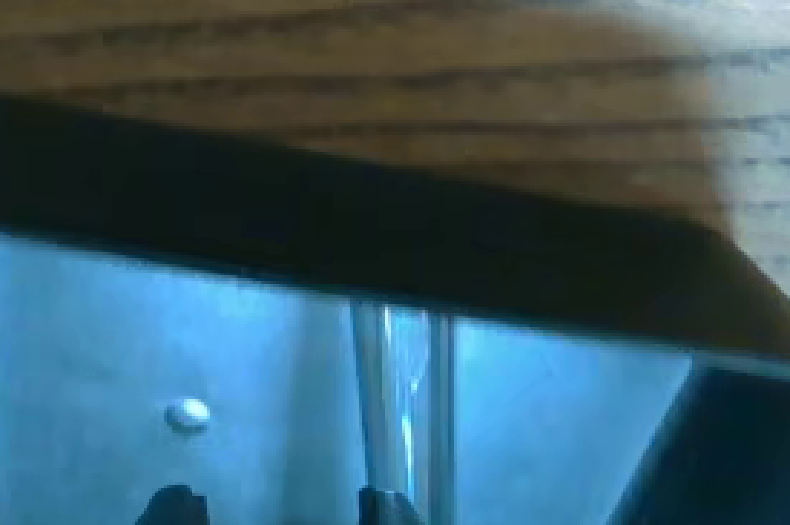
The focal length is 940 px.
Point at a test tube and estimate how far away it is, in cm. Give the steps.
Pixel: (406, 337)
Opposite edges: (363, 428), (452, 428)
Apparent size = 452 - 363 = 89 px
Actual size ≈ 1.5 cm
Depth = focal length * actual size / apparent size = 940 * 1.5 / 89 = 15.8 cm
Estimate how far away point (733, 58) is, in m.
0.126
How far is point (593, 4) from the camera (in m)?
0.123
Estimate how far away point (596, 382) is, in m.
0.154
